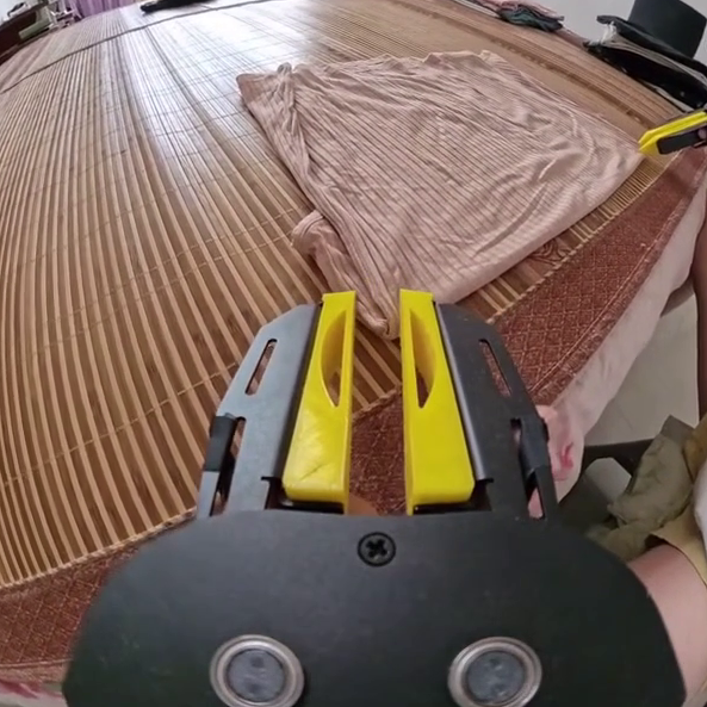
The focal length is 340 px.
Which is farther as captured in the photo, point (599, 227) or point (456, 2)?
point (456, 2)

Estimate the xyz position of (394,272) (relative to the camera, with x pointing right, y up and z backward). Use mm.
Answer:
(32, 65, -264)

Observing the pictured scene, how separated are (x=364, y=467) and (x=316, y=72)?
1.903 ft

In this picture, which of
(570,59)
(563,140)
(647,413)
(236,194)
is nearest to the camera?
(236,194)

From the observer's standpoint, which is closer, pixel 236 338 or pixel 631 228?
pixel 236 338

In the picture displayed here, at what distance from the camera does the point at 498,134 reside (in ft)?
1.238

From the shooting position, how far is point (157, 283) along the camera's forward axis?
0.846 ft

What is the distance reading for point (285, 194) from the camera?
0.310 metres

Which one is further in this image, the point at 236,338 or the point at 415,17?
the point at 415,17

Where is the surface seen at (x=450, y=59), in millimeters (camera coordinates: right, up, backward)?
(193, 590, -495)

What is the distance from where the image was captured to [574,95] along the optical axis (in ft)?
1.603

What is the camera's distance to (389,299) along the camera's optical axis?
25.6cm

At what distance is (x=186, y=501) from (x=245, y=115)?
0.456 metres

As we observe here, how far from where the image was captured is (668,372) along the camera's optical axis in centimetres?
104.0

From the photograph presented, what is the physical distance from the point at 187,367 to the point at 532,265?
0.311 m

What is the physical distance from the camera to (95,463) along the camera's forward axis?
0.635 feet

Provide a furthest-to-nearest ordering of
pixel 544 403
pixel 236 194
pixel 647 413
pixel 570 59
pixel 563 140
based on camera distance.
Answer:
pixel 647 413
pixel 570 59
pixel 563 140
pixel 236 194
pixel 544 403

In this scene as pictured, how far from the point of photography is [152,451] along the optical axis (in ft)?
0.670

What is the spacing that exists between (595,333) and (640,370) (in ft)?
3.999

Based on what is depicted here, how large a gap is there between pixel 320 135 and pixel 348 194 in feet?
0.366

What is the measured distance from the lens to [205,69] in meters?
0.447

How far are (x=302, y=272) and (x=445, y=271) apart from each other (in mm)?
119

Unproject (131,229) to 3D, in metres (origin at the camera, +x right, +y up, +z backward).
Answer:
(-0.223, 0.113, -0.280)
